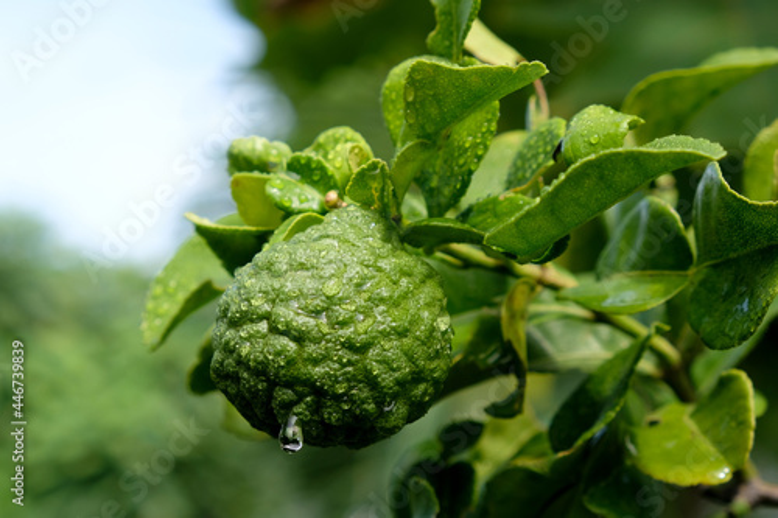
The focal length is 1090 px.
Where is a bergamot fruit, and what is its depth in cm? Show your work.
Position in the image: (333, 333)
Edge pixels: (231, 399), (433, 271)
Span in the image = √((433 − 231)² + (399 − 271)²) = 239 px
Physical span ≈ 5.5 cm
Distance = focal length × physical span ÷ span in the image = 1090 × 5.5 ÷ 239 = 25.1 cm
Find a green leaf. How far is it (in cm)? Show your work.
Position in the image: (595, 192)
Edge pixels: (489, 245), (700, 139)
Span in the image = √((700 − 489)² + (245 − 139)²) = 236 px
Physical span ≈ 5.2 cm
Distance = focal length × physical span ÷ span in the image = 1090 × 5.2 ÷ 236 = 24.0 cm
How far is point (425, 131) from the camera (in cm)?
26.2
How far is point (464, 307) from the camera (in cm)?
31.6
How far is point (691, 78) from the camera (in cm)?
33.6
